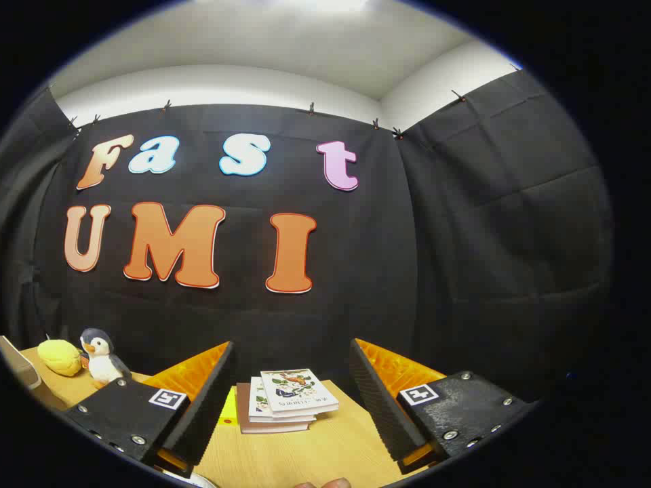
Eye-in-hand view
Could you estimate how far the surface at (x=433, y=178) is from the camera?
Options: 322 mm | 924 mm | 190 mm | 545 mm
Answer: 924 mm
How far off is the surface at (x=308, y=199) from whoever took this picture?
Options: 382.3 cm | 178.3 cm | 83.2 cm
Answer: 83.2 cm
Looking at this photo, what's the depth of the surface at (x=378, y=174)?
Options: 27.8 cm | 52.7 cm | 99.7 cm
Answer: 99.7 cm
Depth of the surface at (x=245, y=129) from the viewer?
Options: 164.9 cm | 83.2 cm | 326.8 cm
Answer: 83.2 cm
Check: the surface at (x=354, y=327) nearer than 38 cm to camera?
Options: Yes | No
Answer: No
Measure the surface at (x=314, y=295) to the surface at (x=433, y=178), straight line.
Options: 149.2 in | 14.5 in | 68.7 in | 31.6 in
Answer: 31.6 in
